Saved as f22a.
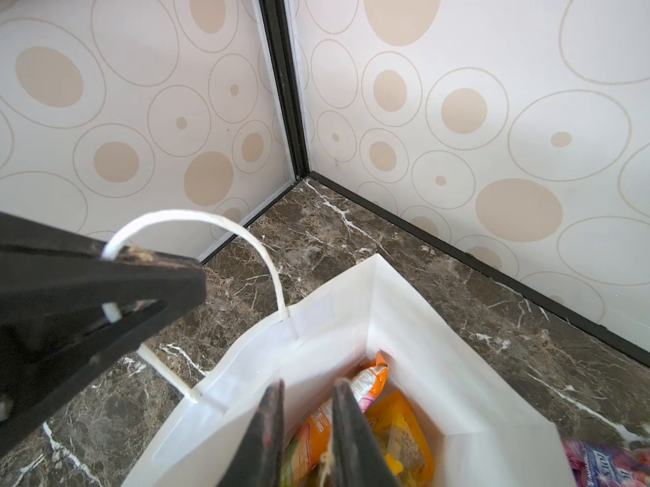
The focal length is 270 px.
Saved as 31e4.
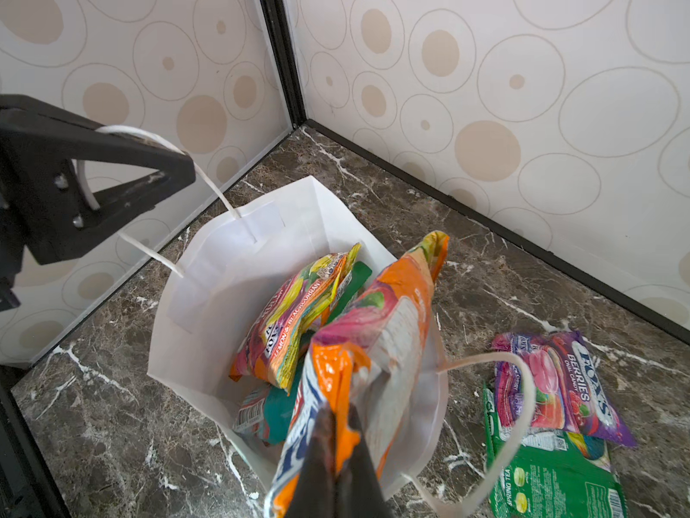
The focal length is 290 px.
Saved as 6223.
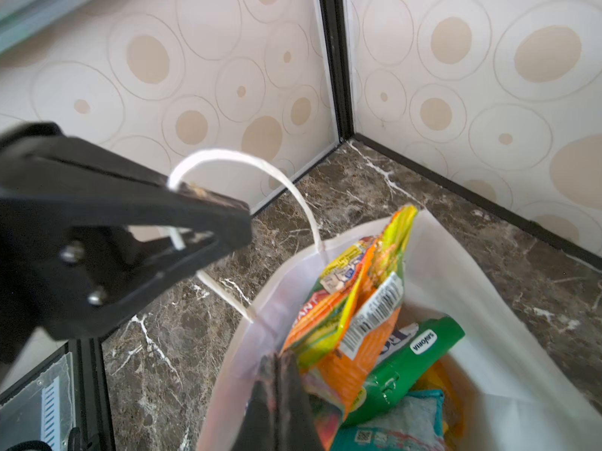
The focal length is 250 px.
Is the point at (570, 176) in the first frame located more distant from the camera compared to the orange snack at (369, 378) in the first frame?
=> Yes.
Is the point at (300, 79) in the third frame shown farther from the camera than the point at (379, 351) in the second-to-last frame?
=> Yes.
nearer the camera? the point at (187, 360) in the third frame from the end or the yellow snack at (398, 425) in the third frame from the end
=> The yellow snack at (398, 425) in the third frame from the end.
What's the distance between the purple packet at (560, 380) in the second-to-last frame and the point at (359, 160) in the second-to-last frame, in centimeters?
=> 48.3 cm.
